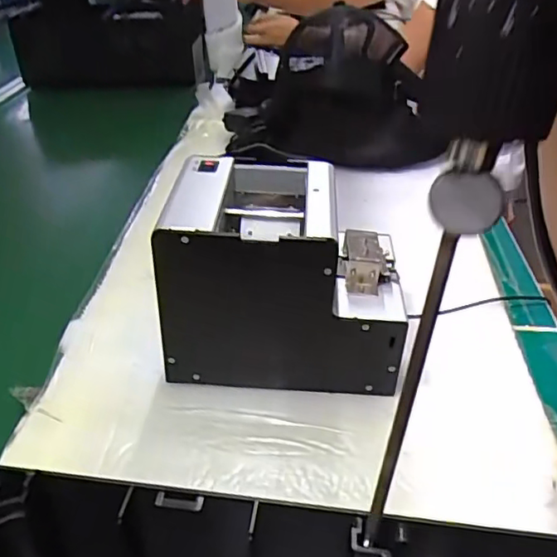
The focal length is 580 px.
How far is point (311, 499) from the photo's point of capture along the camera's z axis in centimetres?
37.7

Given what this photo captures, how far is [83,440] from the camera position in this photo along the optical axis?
0.412m

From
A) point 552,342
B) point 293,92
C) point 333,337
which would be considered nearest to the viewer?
point 333,337

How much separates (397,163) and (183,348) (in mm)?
478

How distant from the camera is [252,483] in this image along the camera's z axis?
15.14 inches

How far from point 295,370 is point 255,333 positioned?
46mm

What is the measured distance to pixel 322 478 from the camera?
1.280ft

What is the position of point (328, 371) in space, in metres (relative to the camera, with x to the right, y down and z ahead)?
(0.038, 0.072, 0.445)

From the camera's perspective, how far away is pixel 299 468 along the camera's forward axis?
39.7 centimetres

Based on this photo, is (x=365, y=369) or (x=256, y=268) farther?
(x=365, y=369)

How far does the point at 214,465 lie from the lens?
0.398 m

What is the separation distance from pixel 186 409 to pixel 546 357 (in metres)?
0.317

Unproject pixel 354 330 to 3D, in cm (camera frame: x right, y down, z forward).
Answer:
(5.5, 3.7, 42.0)

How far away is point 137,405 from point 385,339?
19.4 centimetres

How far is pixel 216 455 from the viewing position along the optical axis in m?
0.405

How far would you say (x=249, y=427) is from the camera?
16.72 inches

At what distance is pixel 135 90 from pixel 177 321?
955 mm

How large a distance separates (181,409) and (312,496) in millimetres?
122

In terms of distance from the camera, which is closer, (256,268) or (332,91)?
(256,268)

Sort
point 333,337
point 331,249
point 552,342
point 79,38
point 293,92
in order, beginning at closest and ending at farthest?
point 331,249 → point 333,337 → point 552,342 → point 293,92 → point 79,38

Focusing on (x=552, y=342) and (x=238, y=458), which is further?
(x=552, y=342)

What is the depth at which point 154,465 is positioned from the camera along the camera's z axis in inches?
15.73

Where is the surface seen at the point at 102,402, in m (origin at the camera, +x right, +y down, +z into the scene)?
(-0.134, 0.095, 0.442)
